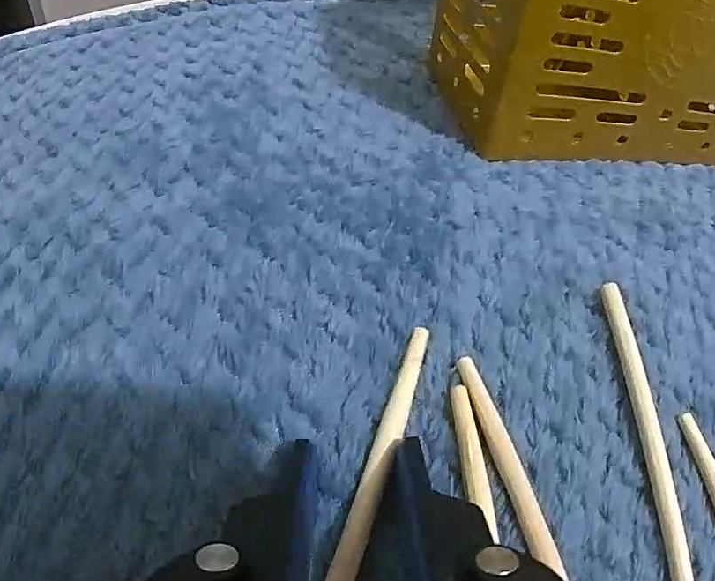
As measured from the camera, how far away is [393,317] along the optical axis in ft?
0.49

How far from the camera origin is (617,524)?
0.12 m

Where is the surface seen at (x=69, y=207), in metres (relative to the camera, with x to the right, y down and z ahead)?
(-0.099, -0.030, 0.168)

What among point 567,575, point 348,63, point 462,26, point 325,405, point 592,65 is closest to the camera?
point 567,575

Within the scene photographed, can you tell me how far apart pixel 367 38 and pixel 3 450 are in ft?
0.76

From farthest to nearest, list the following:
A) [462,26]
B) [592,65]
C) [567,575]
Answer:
[462,26] → [592,65] → [567,575]

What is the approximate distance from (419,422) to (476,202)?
0.08 metres

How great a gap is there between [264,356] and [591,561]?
9.7 cm

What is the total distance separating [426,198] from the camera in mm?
178

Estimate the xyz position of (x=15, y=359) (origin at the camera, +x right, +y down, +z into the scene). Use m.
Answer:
(-0.097, 0.018, 0.132)

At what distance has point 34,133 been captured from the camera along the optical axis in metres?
0.19

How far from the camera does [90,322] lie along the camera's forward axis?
0.464ft

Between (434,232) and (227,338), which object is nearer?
(227,338)

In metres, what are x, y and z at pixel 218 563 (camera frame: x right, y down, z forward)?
(-0.021, 0.041, 0.073)

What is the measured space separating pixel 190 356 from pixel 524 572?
98 millimetres

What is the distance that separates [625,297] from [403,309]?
73mm

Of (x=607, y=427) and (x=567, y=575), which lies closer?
(x=567, y=575)

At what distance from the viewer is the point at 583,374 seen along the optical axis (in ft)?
0.46

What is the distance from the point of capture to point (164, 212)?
16.8 cm

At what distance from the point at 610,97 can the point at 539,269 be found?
0.257 feet

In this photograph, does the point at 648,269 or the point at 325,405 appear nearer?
the point at 325,405

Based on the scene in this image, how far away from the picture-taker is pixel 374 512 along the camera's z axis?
11.5 cm

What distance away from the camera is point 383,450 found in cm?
12.3
